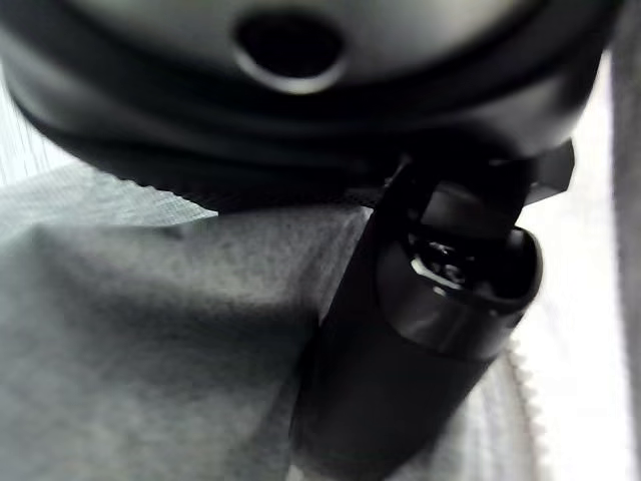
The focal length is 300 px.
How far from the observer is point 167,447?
0.242ft

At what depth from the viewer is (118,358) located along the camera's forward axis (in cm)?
8.5

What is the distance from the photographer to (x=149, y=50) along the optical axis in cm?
4.4

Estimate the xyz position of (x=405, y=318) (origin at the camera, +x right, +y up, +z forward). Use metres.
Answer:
(0.015, -0.014, 0.063)

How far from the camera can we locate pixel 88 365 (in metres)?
0.08

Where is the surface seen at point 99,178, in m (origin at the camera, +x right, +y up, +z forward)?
(-0.108, 0.034, 0.139)

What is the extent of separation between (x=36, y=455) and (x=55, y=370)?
0.02 meters

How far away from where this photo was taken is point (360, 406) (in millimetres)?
75

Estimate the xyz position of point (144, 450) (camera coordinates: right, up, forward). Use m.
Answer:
(-0.045, -0.047, 0.072)

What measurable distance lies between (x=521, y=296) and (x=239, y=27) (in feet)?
0.23

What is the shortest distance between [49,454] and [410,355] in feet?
0.28

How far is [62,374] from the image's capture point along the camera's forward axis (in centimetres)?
8.0

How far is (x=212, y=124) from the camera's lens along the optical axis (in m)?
0.06

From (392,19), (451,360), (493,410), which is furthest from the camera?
(493,410)

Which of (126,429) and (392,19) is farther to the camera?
(126,429)

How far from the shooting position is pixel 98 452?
0.227 ft

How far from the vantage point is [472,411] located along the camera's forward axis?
0.297 feet

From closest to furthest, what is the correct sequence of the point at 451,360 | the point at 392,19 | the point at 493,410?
the point at 392,19 → the point at 451,360 → the point at 493,410

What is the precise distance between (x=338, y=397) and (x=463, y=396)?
0.03m

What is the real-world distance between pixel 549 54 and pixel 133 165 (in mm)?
82

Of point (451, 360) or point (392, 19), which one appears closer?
point (392, 19)

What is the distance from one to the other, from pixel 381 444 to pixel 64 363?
8.7 cm

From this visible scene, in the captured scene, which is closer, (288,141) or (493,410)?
(288,141)
